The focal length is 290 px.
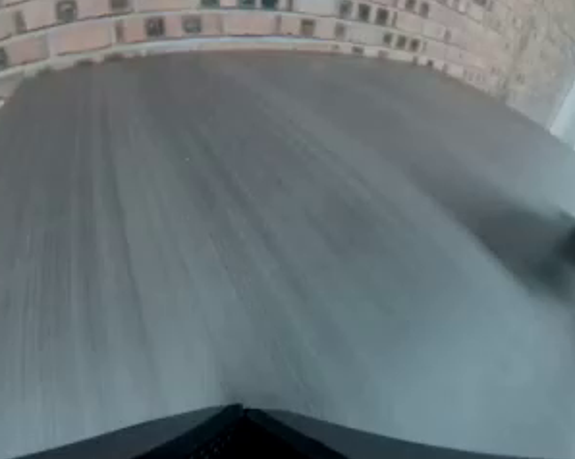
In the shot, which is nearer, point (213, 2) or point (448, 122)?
point (448, 122)

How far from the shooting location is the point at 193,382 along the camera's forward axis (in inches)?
3.85

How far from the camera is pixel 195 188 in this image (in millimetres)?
186

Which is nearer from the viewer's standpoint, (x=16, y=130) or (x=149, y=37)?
(x=16, y=130)

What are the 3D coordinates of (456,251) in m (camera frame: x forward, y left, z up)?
(0.180, -0.111, -0.013)

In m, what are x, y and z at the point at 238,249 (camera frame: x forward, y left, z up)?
(0.155, 0.027, -0.011)

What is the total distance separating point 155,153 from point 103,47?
455 mm

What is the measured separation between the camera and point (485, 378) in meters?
0.114

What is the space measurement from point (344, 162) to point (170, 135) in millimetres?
150

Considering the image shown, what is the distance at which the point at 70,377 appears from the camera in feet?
0.303

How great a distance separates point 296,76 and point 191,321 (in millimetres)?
433

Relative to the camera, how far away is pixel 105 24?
16.91 inches

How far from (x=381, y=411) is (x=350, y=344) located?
31 mm

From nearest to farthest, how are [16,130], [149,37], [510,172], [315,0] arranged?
[16,130]
[510,172]
[149,37]
[315,0]

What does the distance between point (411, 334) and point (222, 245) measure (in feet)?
0.348

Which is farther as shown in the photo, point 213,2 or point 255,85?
point 213,2

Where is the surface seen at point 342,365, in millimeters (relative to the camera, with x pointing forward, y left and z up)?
(112, -24, -55)

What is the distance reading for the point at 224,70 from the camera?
42.8cm

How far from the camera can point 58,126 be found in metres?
0.241

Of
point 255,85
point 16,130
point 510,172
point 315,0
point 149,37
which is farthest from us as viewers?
point 315,0

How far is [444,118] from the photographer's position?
0.403 m

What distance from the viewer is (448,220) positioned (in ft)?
0.670

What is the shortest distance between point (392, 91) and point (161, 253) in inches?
18.48
